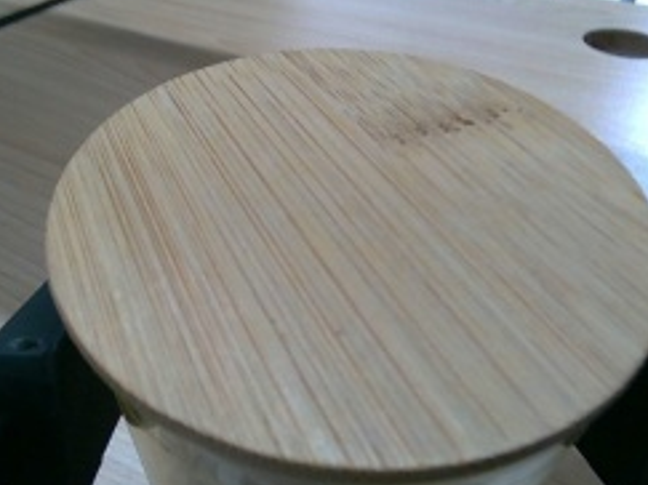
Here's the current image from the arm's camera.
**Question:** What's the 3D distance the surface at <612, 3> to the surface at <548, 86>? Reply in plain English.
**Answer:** roughly 167 millimeters

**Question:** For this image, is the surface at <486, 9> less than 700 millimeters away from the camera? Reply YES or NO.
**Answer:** YES

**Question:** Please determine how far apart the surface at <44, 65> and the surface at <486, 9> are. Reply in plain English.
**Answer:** They're about 309 millimeters apart.

